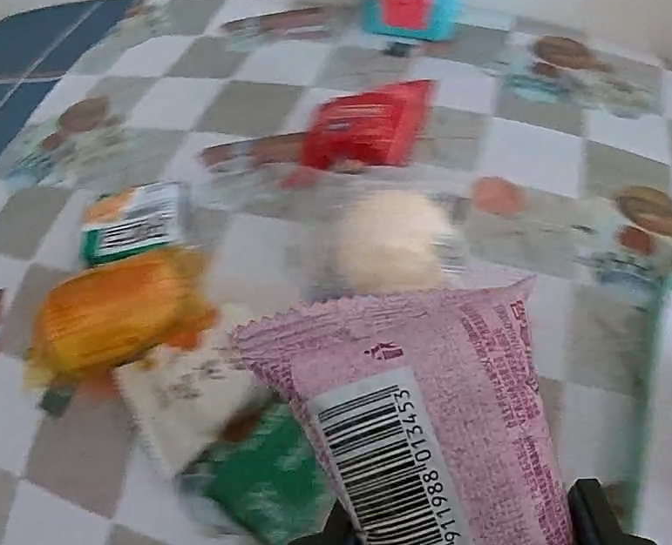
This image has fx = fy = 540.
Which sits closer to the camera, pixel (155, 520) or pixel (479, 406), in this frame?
pixel (479, 406)
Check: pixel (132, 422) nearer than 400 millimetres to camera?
yep
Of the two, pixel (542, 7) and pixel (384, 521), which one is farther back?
pixel (542, 7)
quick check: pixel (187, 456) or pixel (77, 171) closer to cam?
pixel (187, 456)
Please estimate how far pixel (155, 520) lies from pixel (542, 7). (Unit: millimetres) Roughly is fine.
479 millimetres
